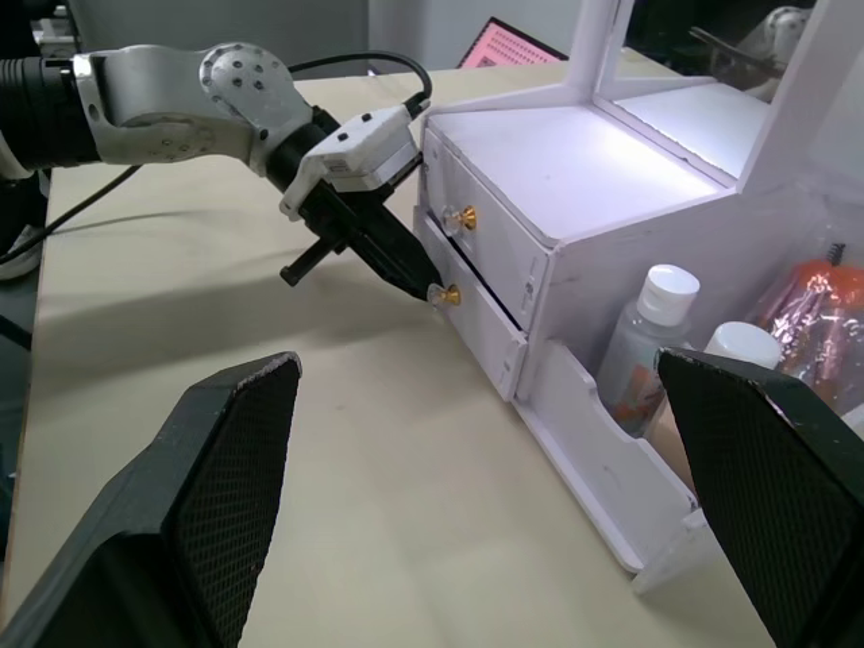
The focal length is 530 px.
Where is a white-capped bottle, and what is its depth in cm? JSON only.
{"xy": [652, 323], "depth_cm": 24.4}
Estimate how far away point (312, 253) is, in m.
0.327
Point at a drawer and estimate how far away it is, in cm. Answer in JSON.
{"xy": [496, 343], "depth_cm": 30.0}
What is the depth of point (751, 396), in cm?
7.5
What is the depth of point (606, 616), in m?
0.230
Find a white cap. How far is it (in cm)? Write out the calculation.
Location: (670, 289)
Opposite edges: (653, 321), (680, 268)
Size in the image = sqrt((680 - 653)^2 + (321 - 268)^2) = 59 px
Actual size: about 2.7 cm
Distance = focal length * actual size / size in the image = 530 * 2.7 / 59 = 24.3 cm
